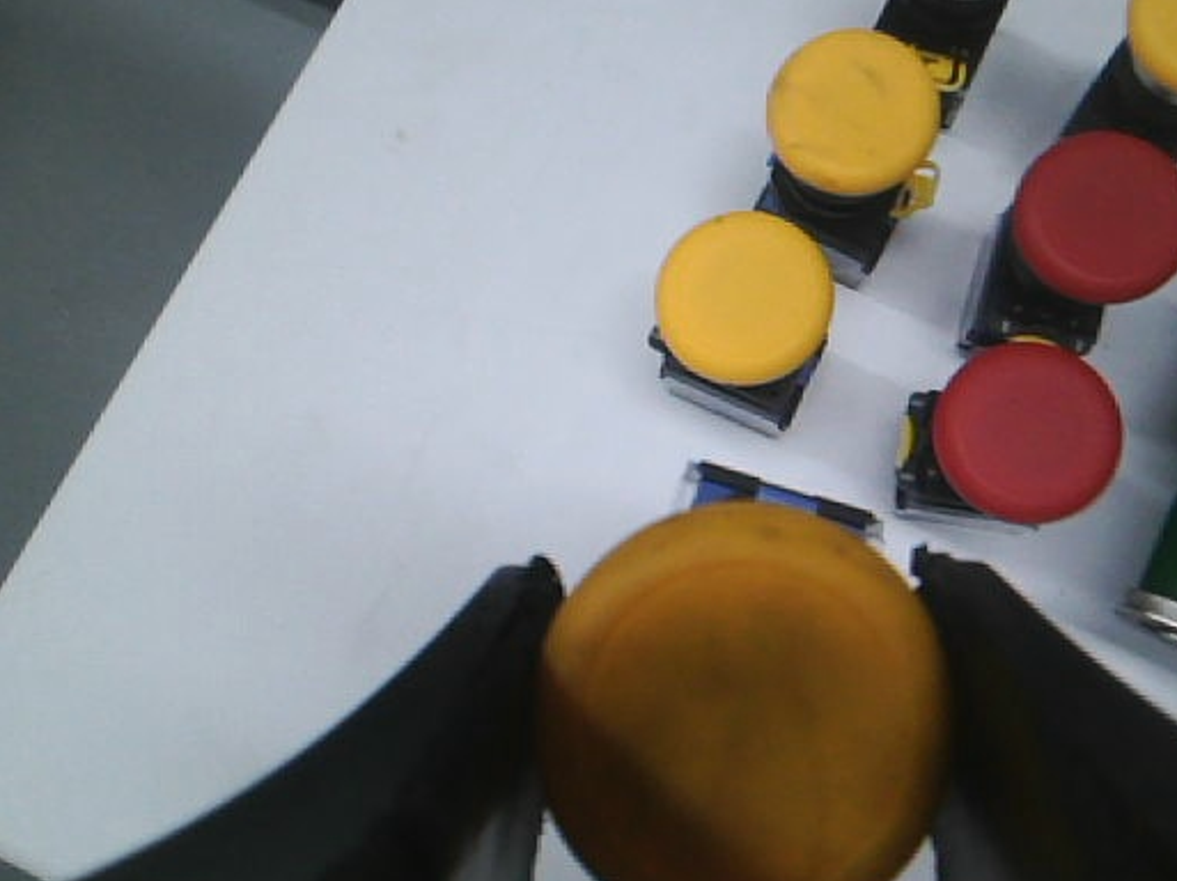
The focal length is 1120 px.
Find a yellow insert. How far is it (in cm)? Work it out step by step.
Location: (746, 281)
Edges: (657, 298), (831, 298)
Apparent span = 831 - 657 = 174 px
True span ≈ 3.7 cm
Distance from the camera = focal length * true span / apparent span = 1120 * 3.7 / 174 = 23.8 cm
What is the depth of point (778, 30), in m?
0.332
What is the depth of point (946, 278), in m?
0.316
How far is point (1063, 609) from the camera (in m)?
0.298
